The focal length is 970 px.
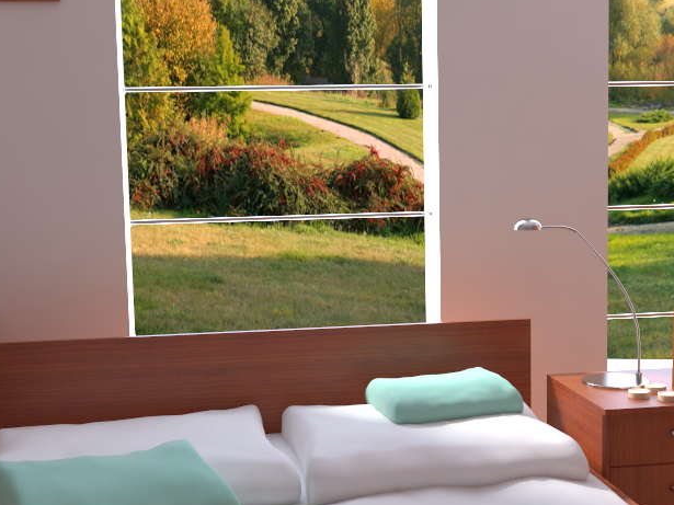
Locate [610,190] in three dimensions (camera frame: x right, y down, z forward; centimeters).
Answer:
(137, -31, 485)

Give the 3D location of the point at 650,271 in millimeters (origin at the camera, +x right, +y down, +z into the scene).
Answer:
(1569, 93, 4857)

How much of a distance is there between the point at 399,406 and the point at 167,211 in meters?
2.77

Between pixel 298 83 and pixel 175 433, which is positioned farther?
pixel 298 83

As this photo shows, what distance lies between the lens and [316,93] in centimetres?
481

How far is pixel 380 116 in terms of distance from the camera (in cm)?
485

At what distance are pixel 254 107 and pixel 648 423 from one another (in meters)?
3.01

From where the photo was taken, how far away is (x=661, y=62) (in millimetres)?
4759

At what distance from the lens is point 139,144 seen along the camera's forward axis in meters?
4.67

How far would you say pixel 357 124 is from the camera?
4.85 metres

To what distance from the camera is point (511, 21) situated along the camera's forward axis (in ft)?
9.15

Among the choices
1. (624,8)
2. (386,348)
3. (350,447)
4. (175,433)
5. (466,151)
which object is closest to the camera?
(350,447)

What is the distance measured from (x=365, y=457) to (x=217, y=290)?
9.49 ft

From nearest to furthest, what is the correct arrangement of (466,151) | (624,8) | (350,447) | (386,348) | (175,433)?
1. (350,447)
2. (175,433)
3. (386,348)
4. (466,151)
5. (624,8)

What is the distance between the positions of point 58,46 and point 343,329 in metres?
1.08

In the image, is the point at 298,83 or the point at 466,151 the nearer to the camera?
the point at 466,151

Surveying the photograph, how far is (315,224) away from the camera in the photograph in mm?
4872

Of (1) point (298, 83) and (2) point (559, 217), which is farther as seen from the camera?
(1) point (298, 83)

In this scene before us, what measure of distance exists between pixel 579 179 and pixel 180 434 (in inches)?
55.2

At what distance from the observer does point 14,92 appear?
2624mm

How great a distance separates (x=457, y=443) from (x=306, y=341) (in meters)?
0.59

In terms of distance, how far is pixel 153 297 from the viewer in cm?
475

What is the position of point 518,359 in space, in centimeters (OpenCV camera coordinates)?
(49, 29, 262)
